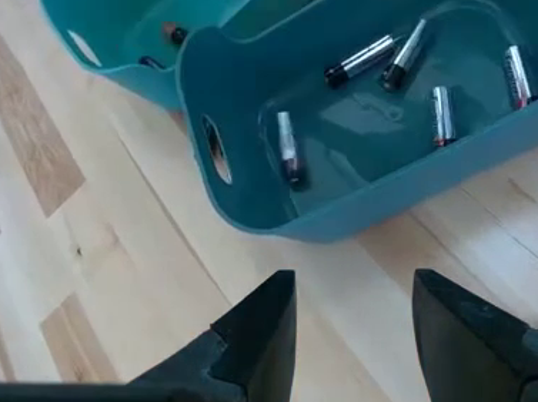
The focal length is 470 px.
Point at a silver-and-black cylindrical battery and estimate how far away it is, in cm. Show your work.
Position in the image: (340, 73)
Edge pixels: (327, 80), (394, 42)
Size in pixels = √((394 - 327)² + (80 - 42)²) = 77 px
True size ≈ 4.9 cm
Depth = focal length · true size / size in pixels = 470 · 4.9 / 77 = 29.9 cm
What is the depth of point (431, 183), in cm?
23.4
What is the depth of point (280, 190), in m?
0.302
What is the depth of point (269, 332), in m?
0.073
